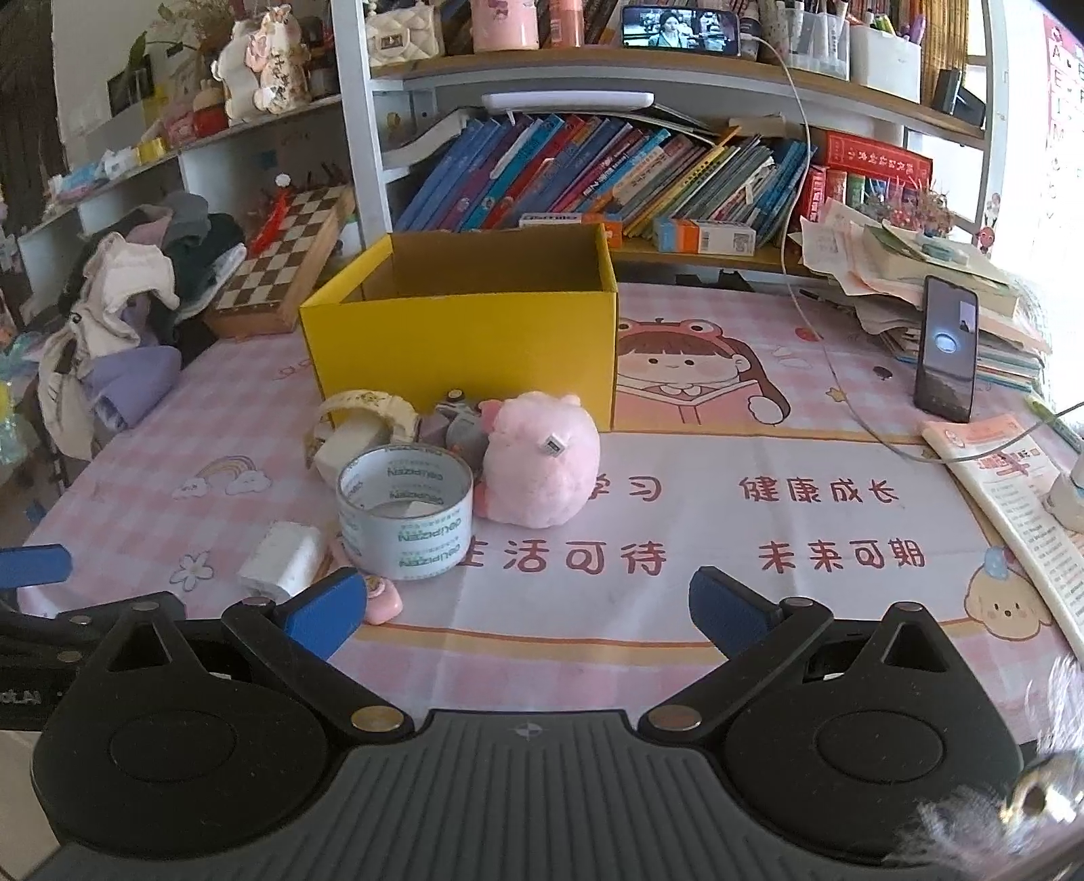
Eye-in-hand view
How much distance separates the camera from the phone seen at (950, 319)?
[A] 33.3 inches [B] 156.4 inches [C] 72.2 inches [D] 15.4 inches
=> [D]
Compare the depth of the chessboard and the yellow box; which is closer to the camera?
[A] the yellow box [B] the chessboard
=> [A]
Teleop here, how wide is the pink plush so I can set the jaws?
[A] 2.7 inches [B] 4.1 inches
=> [A]
